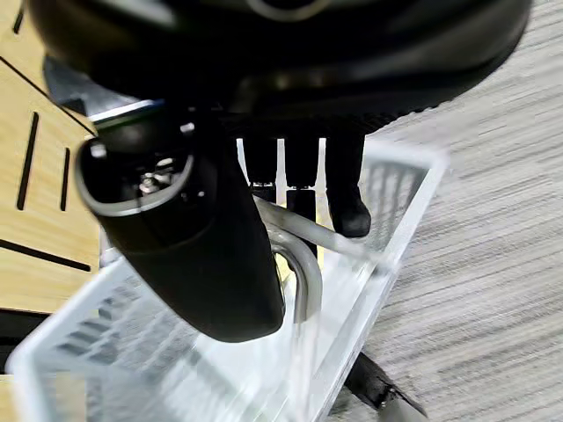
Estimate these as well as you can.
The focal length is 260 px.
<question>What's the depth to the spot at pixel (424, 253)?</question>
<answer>Around 23.6 inches</answer>
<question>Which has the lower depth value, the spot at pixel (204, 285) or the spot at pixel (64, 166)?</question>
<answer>The spot at pixel (204, 285)</answer>
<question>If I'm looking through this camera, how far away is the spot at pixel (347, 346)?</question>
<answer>Around 7.7 inches</answer>
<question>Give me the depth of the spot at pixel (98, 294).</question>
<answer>Around 10.3 inches</answer>
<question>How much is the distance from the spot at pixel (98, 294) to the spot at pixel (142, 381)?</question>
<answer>Around 4.8 inches</answer>
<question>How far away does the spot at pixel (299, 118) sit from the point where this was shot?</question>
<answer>Around 2.5 inches</answer>
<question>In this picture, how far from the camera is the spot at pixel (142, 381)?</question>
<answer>Around 12.0 inches</answer>
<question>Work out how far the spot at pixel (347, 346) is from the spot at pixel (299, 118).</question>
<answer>Around 7.2 inches</answer>
